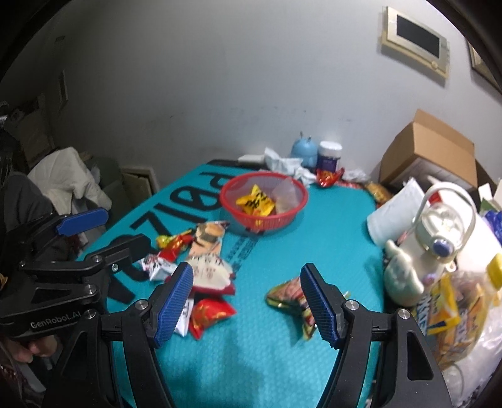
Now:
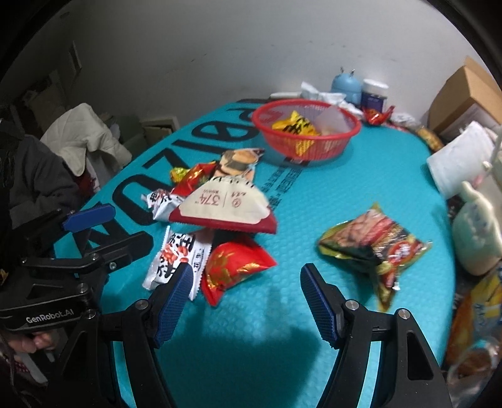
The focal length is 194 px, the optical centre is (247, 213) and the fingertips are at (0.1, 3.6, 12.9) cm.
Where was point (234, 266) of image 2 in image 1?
[210, 313]
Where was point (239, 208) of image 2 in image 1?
[211, 279]
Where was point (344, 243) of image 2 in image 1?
[282, 297]
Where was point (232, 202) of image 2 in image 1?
[207, 275]
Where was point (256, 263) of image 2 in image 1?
[224, 312]
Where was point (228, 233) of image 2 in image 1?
[205, 294]
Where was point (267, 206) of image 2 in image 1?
[230, 275]
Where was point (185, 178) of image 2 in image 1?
[169, 246]
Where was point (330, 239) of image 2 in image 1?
[273, 294]
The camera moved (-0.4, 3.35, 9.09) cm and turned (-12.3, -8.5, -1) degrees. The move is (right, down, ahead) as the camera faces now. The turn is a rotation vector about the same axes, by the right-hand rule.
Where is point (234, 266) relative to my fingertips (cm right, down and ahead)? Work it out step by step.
Same point in image 1: (210, 313)
Lens distortion: too large to triangulate
Depth by eye: about 14.6 cm
Right of the camera = (x - centre x) * depth / focal length = (234 - 247) * 14.6 / 194 = -1.0 cm
Down from the camera = (y - centre y) * depth / focal length = (266 - 213) * 14.6 / 194 = 4.0 cm
Offset = (right, down, depth) - fingertips = (-1.0, 4.0, 14.6) - (0.1, 3.6, 12.9) = (-1.1, 0.4, 1.7) cm
Between the fingers? no
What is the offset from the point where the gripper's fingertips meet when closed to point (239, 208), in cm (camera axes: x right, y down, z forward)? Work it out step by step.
Same point in image 1: (211, 279)
Lens distortion: too large to triangulate
Depth by eye: about 14.8 cm
Right of the camera = (x - centre x) * depth / focal length = (239 - 247) * 14.8 / 194 = -0.6 cm
Down from the camera = (y - centre y) * depth / focal length = (208 - 213) * 14.8 / 194 = -0.4 cm
Offset = (right, down, depth) - fingertips = (-0.6, -0.4, 14.8) - (0.1, 3.6, 12.9) = (-0.7, -4.0, 1.9) cm
Between the fingers? no
